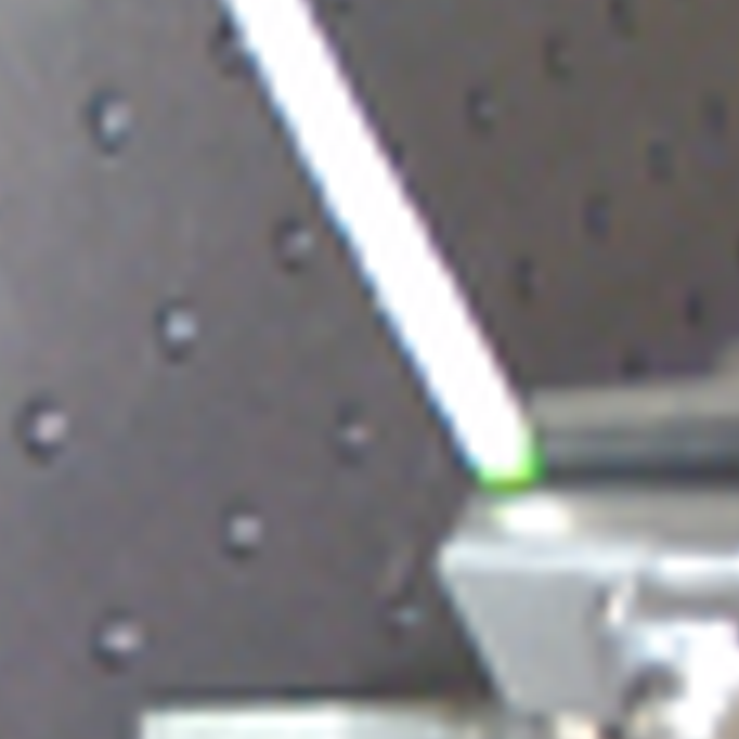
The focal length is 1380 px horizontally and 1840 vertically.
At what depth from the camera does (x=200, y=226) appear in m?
0.20

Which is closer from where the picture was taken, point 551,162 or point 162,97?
point 162,97

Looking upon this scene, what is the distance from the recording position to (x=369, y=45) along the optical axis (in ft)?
0.74

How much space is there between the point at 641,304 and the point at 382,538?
7.8cm

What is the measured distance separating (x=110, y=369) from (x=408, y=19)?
0.247 feet

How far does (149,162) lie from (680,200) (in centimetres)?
12.9

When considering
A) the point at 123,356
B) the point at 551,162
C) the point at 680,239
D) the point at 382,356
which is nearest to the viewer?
the point at 123,356

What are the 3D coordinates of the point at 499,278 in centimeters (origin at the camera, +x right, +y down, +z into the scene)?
(2.3, -1.2, 24.3)

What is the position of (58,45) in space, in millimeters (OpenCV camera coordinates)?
(-43, -34, 186)

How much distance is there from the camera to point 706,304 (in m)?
0.29

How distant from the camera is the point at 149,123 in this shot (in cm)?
19.5

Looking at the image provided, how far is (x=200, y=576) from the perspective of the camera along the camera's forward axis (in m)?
0.20

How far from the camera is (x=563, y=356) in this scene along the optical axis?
25.3 centimetres

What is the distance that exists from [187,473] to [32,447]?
2.4 cm

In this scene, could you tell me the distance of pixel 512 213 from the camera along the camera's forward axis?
0.25m

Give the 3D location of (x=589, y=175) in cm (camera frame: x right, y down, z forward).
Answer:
(4.2, -2.8, 26.2)

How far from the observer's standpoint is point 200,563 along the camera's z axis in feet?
0.65

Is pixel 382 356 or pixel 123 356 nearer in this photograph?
pixel 123 356

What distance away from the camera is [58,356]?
183 mm

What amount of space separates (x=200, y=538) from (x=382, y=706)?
0.134 ft

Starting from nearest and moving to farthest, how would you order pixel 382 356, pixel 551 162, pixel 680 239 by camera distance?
pixel 382 356
pixel 551 162
pixel 680 239

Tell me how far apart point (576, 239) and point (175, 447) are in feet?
0.31

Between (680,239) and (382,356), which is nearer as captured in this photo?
(382,356)
